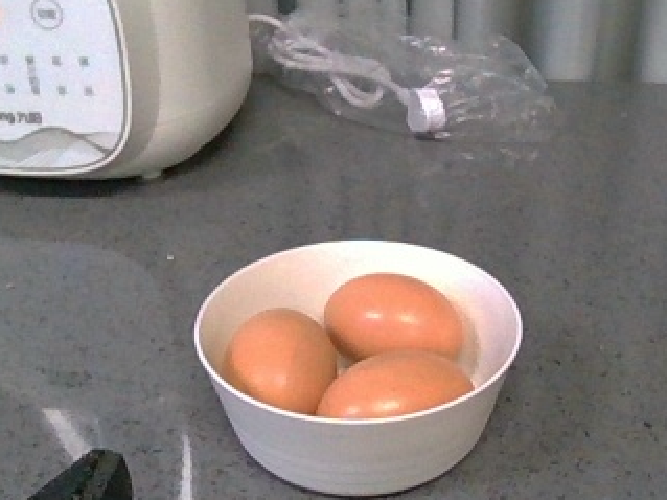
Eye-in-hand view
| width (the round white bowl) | 108 millimetres |
